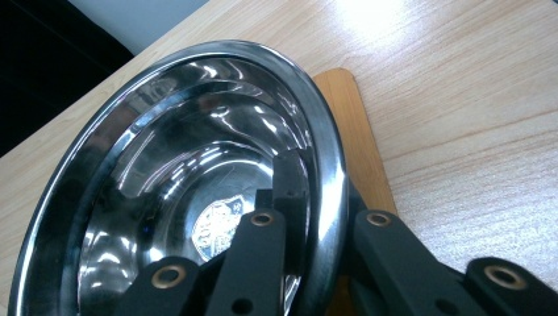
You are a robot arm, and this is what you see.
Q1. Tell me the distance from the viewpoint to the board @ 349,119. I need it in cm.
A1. Depth: 13.4cm.

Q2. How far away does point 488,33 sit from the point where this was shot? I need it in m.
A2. Point 488,33 sits about 0.119m away.

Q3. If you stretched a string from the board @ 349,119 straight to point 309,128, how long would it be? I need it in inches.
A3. About 2.1in, straight-line.

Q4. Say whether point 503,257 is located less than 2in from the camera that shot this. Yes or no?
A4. No.

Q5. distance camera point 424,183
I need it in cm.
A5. About 10.5cm.

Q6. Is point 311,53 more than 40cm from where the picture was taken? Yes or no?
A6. No.

